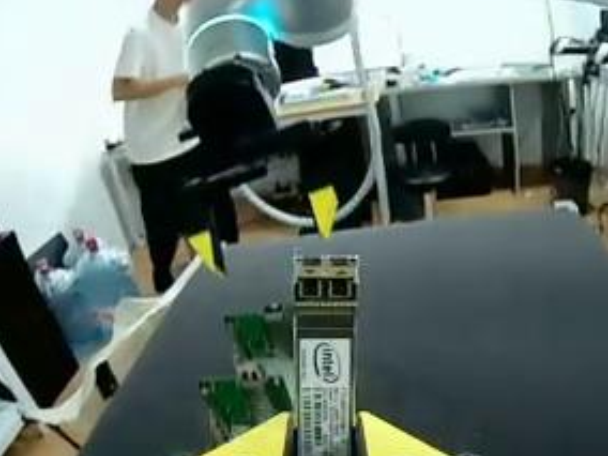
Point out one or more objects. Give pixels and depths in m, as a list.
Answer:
- optical module (324, 345): 0.103 m

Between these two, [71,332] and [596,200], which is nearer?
[71,332]

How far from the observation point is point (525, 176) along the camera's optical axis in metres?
2.694

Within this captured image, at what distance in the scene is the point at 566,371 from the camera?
1.301 ft

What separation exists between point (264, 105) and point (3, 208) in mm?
2207

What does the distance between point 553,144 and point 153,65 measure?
2.409m

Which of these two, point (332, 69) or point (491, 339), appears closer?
point (491, 339)

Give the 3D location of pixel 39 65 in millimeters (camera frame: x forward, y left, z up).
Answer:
(2224, 1573, 978)

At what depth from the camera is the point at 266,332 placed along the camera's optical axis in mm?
357

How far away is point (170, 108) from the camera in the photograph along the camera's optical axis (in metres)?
1.753

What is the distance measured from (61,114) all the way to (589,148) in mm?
3188

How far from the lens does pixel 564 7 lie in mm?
2332

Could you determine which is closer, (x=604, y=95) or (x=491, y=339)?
(x=491, y=339)

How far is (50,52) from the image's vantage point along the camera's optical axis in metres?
2.309

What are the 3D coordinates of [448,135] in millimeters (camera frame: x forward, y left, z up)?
(2286, -765, 496)

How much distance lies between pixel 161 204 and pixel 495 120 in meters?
2.011

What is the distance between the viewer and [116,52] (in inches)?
115.78

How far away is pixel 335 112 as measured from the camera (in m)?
2.368
